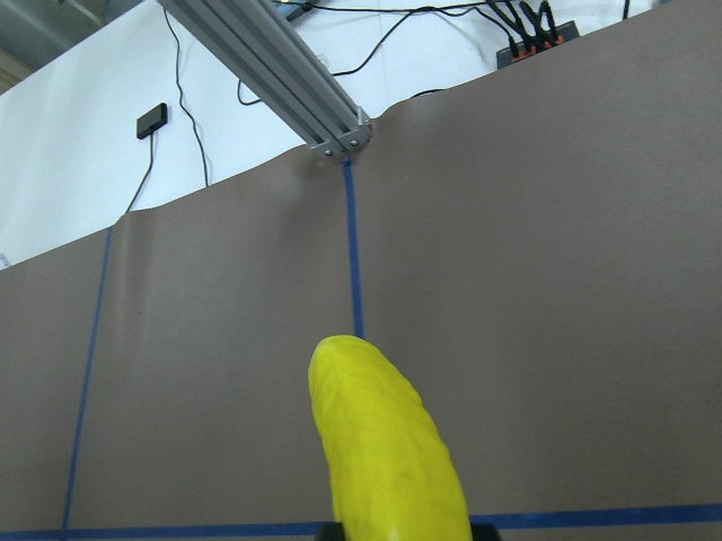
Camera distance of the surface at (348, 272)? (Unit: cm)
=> 51.5 cm
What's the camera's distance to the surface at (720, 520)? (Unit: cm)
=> 31.6 cm
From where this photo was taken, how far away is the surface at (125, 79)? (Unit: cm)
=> 109.3 cm
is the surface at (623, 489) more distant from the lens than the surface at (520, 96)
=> No
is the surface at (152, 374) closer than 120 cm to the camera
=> Yes
